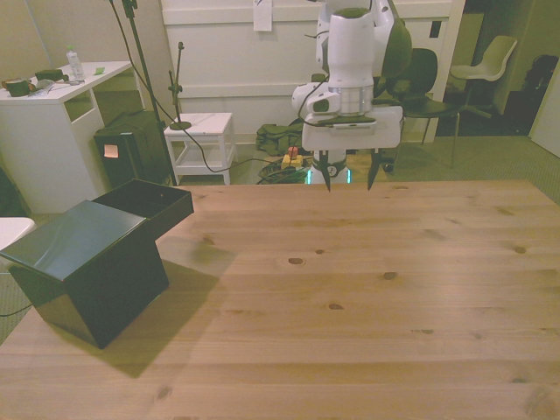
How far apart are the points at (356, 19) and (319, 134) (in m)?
0.210
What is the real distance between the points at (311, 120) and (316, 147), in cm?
5.9
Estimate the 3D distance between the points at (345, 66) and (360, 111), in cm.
8.6
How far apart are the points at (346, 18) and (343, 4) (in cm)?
25.9
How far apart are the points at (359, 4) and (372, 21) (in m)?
0.233
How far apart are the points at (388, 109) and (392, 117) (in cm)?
1.7
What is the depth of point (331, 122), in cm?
68.1
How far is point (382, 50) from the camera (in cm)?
66.4
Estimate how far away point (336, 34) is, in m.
0.597
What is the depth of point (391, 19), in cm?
69.8
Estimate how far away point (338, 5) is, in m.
0.798
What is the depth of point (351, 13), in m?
0.582
